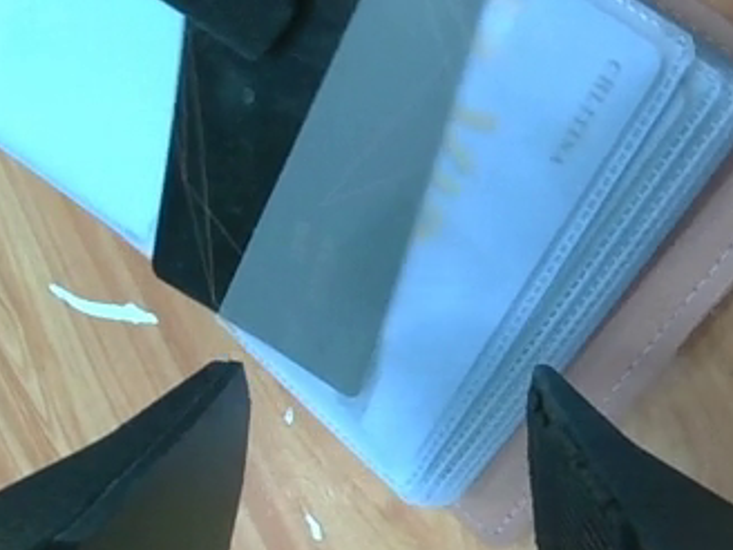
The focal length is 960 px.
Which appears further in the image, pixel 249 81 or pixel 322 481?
pixel 322 481

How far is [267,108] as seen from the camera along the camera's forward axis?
171mm

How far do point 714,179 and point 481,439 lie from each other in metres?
0.057

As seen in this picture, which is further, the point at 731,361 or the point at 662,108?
the point at 731,361

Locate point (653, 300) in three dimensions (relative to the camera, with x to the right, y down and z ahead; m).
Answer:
(0.048, 0.004, 0.160)

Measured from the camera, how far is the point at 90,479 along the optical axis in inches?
3.85

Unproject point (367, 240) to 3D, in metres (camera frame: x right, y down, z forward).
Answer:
(0.000, -0.006, 0.164)

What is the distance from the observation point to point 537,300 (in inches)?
5.89

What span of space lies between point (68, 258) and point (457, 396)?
0.370 feet

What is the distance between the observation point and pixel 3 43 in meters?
0.195

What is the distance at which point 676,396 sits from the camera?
6.41 inches

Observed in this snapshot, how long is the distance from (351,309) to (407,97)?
0.127ft

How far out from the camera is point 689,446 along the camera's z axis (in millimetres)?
164

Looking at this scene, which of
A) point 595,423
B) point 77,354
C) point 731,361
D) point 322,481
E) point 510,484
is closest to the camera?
point 595,423

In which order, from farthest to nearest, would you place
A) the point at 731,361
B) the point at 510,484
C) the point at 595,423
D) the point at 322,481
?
the point at 322,481 → the point at 510,484 → the point at 731,361 → the point at 595,423

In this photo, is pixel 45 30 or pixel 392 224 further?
pixel 45 30

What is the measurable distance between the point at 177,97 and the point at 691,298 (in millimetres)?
98

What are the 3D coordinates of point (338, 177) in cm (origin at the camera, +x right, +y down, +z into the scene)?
(-0.5, -1.7, 16.6)

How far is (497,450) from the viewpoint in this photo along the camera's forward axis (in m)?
0.166

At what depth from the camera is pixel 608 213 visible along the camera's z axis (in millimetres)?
141

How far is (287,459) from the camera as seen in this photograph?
213 mm

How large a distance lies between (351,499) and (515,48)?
0.107 m

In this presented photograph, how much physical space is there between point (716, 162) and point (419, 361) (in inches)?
2.31
